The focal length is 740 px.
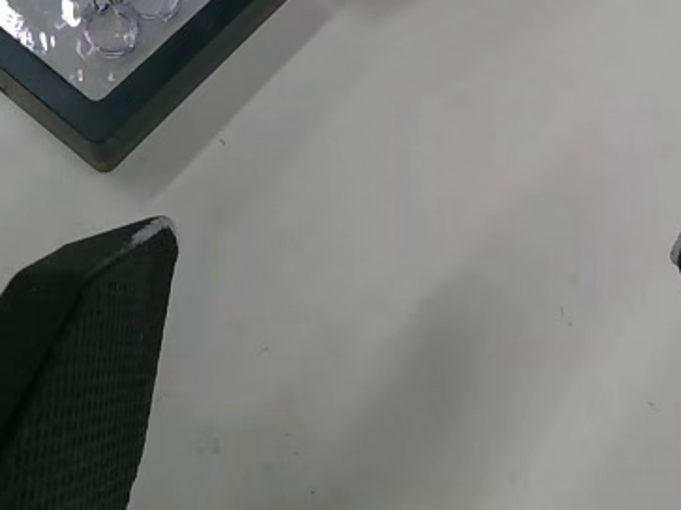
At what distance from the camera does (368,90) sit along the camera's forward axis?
176 mm

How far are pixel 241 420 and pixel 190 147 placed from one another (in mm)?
60

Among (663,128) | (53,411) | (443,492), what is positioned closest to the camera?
(53,411)

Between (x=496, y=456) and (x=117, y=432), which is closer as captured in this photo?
(x=117, y=432)

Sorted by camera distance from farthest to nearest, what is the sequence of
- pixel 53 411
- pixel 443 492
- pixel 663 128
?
pixel 663 128, pixel 443 492, pixel 53 411

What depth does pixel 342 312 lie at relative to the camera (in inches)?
6.30

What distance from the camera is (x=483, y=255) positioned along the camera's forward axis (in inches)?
6.70

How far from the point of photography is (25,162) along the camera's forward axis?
154 mm

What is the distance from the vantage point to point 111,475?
81 millimetres

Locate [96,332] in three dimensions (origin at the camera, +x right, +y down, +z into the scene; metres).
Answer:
(-0.024, 0.008, 0.075)

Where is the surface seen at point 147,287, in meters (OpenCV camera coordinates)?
(-0.024, 0.004, 0.093)

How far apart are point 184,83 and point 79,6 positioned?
2.8 centimetres

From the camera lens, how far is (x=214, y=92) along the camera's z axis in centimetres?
16.7

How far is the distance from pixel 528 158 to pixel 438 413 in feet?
0.218

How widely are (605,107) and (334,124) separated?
0.242 ft

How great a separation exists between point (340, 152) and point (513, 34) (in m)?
0.060

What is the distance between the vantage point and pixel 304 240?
16.2 cm

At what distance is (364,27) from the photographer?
18.0cm

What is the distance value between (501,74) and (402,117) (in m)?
0.031

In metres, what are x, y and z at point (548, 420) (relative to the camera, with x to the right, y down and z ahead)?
(0.046, 0.036, 0.163)

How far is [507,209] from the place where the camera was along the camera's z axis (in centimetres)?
17.5

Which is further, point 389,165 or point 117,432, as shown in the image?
point 389,165

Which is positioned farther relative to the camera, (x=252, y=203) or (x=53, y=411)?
(x=252, y=203)
